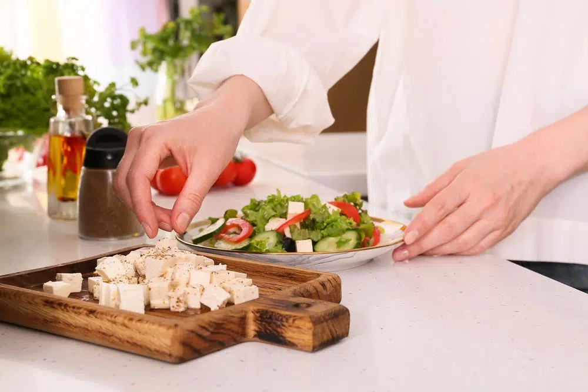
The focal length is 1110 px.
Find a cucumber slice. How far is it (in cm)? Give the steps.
Pixel: (338, 242)
Edge pixels: (314, 248), (359, 237)
Apparent size = sqrt((359 - 314)^2 + (248 - 237)^2) = 46 px
True size ≈ 4.7 cm
Depth = focal length * true size / apparent size = 1110 * 4.7 / 46 = 113.4 cm
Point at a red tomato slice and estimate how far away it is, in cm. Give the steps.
Pixel: (293, 221)
Edge pixels: (276, 231), (310, 211)
Apparent size = sqrt((310 - 276)^2 + (231 - 211)^2) = 39 px
True size ≈ 4.1 cm
Depth = focal length * true size / apparent size = 1110 * 4.1 / 39 = 116.7 cm
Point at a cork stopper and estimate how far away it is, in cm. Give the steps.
Pixel: (70, 93)
Edge pixels: (66, 76), (74, 115)
Apparent size = sqrt((74 - 66)^2 + (115 - 76)^2) = 40 px
True size ≈ 5.0 cm
Depth = focal length * true size / apparent size = 1110 * 5.0 / 40 = 138.8 cm
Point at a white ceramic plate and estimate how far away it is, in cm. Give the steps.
Pixel: (310, 258)
Edge pixels: (184, 247), (400, 244)
Apparent size = sqrt((400 - 184)^2 + (247 - 244)^2) = 216 px
True size ≈ 21.9 cm
Depth = focal length * true size / apparent size = 1110 * 21.9 / 216 = 112.5 cm
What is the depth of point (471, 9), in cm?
136.9
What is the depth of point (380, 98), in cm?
153.7
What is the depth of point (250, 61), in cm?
124.1
